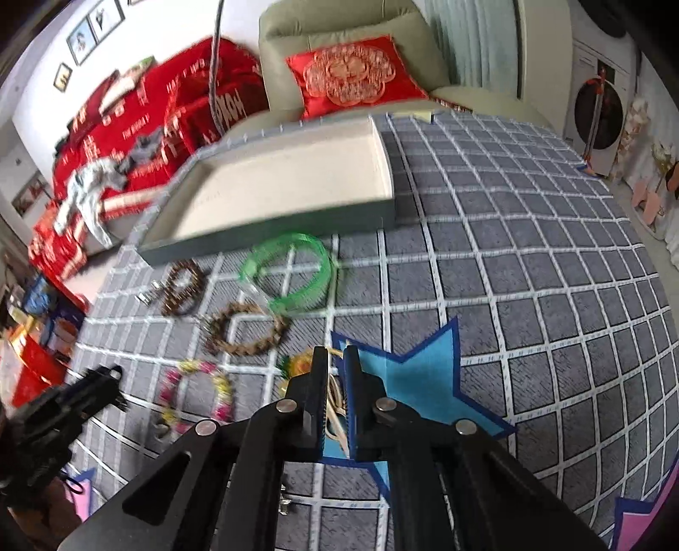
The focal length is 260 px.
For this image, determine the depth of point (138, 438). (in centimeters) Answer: ~15.3 cm
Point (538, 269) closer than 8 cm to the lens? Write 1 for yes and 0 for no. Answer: 0
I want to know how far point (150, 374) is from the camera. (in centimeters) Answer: ~18.6 cm
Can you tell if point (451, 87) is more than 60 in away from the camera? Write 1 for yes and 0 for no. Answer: 0
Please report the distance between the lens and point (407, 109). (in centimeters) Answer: ~58.4 cm
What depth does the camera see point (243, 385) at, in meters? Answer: ~0.167 m
